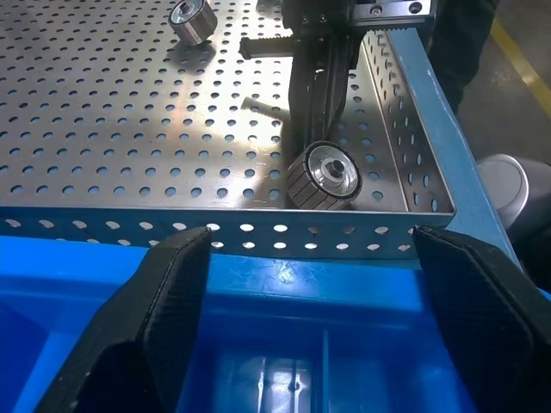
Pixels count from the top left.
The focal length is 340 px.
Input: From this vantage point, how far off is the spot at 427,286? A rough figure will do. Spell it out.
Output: One hundred four millimetres.
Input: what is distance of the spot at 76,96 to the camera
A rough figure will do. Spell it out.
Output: Two hundred forty-six millimetres.
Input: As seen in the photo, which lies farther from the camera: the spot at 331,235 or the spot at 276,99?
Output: The spot at 276,99.
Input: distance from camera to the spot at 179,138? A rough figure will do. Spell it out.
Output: Two hundred twenty-three millimetres.
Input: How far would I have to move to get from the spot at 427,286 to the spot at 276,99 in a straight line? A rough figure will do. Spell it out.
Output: One hundred eighty-three millimetres.
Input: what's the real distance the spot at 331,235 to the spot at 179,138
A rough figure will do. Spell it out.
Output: One hundred twenty-six millimetres.
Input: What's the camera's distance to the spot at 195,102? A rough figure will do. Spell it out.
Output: Two hundred forty-five millimetres.
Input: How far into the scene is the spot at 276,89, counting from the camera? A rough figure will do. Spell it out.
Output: Two hundred fifty-five millimetres.
